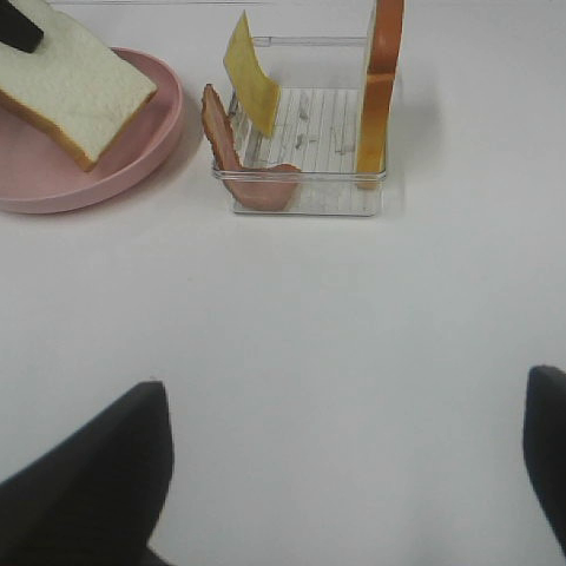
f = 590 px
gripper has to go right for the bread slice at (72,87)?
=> no
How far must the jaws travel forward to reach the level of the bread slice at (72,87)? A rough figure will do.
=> 391 mm
